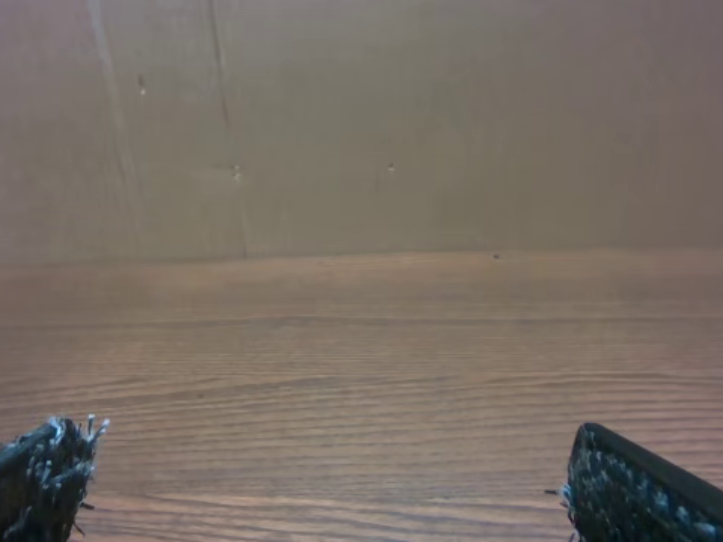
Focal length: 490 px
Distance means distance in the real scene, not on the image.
<question>What distance separates the spot at 586,152 from the spot at 380,444?</question>
<answer>approx. 17 inches</answer>
<question>Which one is closer up, the spot at 42,372 or the spot at 523,271?</question>
<answer>the spot at 42,372</answer>
<question>What is the Euclidean distance between the spot at 32,348 and the spot at 42,372?</question>
<answer>approx. 2 inches</answer>
<question>How much larger is the depth of the spot at 616,298 than that of the spot at 719,459?</question>
<answer>approx. 7 inches</answer>
<question>Need depth of the spot at 380,444 from the camera.</question>
<answer>approx. 13 inches</answer>
<question>In this image, which is closer: the spot at 586,152 or the spot at 32,348?</question>
<answer>the spot at 32,348</answer>
<question>Say how far the spot at 523,271 is from the spot at 719,459.</question>
<answer>approx. 11 inches</answer>
